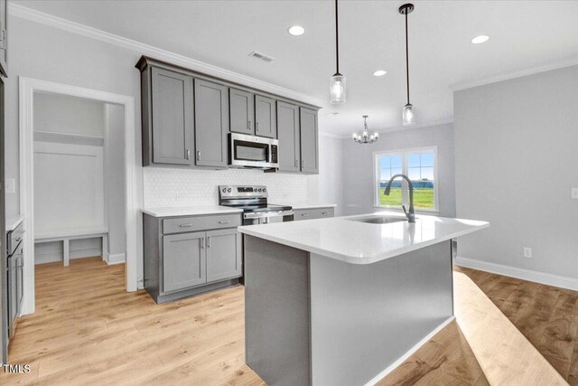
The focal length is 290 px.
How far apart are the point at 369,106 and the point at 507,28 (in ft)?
8.67

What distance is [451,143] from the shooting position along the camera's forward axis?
20.2ft

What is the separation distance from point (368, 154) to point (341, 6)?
18.2 feet

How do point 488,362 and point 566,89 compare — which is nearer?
point 488,362

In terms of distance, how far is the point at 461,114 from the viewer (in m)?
4.13

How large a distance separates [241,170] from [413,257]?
2.66 meters

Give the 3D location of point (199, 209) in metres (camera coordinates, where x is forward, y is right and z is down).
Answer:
(3.21, -1.01, 0.18)

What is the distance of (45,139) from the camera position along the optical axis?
4.32m

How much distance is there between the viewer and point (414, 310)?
2000mm

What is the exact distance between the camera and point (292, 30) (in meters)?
2.72

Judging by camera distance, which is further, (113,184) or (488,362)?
(113,184)

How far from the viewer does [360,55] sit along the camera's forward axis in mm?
3260

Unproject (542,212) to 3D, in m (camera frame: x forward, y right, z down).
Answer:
(3.45, 3.07, 0.24)

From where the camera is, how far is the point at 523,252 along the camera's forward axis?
3.59 metres

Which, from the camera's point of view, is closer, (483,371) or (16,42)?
(483,371)

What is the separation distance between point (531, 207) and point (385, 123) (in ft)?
12.1

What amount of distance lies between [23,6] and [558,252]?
5.94m

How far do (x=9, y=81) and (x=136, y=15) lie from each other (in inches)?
47.8

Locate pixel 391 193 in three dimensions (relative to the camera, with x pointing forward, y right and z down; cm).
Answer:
(738, 265, 2)

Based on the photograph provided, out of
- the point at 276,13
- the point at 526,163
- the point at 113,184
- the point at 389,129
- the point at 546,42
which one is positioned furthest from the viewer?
the point at 389,129

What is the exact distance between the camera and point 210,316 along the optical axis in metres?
2.52

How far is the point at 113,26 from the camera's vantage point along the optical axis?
270 centimetres

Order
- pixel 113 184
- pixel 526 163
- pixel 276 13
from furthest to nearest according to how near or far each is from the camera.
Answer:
1. pixel 113 184
2. pixel 526 163
3. pixel 276 13
